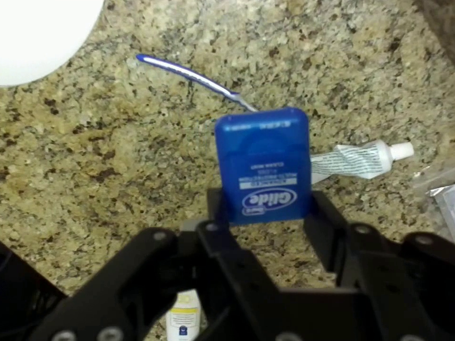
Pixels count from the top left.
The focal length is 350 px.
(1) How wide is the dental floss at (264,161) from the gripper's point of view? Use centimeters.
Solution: about 4.1 centimeters
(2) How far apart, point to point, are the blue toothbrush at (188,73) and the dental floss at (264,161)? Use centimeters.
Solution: about 23.5 centimeters
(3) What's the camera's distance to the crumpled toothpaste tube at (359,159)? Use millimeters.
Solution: about 363 millimeters
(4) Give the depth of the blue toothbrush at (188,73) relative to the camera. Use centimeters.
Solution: about 36.3 centimeters
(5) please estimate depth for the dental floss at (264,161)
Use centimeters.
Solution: about 15.5 centimeters
